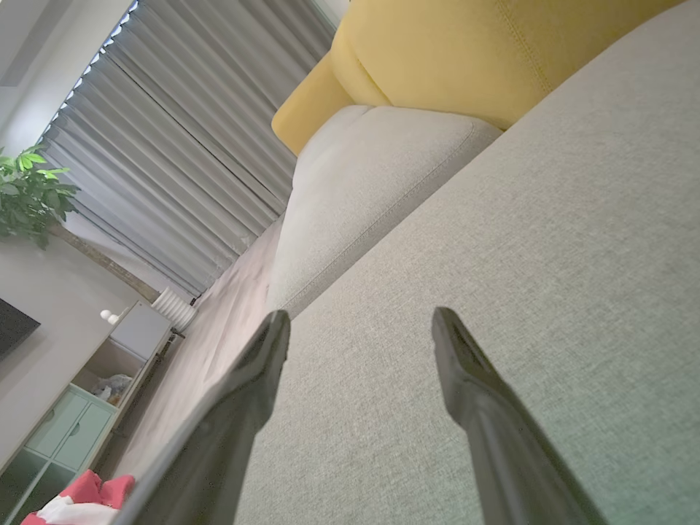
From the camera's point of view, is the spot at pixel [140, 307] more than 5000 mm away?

No

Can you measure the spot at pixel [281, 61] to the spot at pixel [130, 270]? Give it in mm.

~2405 mm

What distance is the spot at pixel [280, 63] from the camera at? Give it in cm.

~328.2 cm

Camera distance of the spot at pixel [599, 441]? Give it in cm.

~13.7 cm

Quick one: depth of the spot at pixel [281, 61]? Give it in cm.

~328.0 cm

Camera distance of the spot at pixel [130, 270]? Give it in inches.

~138.5 in

